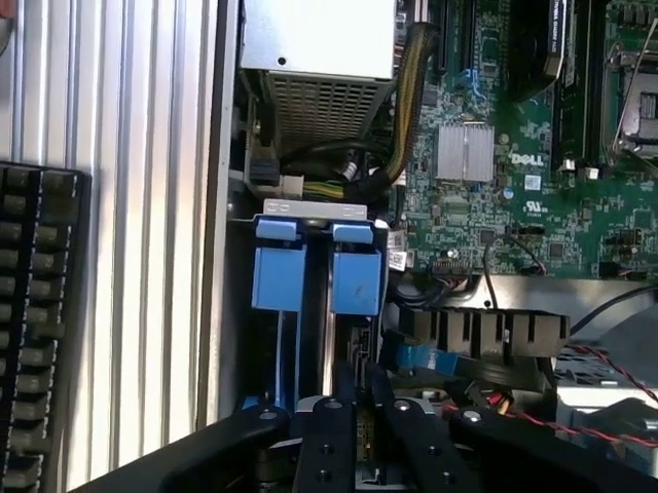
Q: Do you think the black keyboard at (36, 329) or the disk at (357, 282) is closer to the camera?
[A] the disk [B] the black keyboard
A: [A]
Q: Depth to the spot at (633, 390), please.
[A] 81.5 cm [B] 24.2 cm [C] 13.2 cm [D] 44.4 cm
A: [B]
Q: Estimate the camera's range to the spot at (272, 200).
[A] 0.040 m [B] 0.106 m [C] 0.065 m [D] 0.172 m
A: [D]
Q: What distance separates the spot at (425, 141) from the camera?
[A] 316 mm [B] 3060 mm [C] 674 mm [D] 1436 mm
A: [A]
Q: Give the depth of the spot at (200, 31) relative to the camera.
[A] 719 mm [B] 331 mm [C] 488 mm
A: [B]
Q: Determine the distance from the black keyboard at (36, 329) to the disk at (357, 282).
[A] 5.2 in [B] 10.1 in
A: [B]
